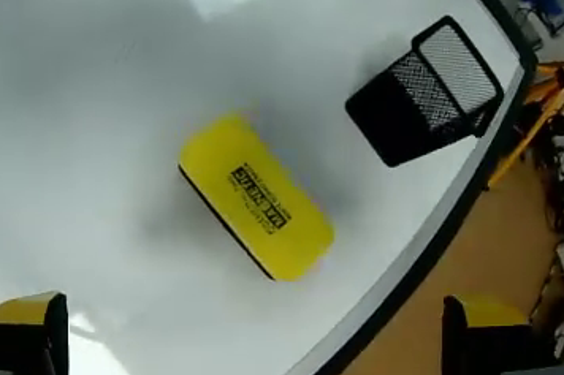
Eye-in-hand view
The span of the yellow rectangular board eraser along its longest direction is 4.4 inches.
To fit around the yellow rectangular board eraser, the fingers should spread 2.0 inches.
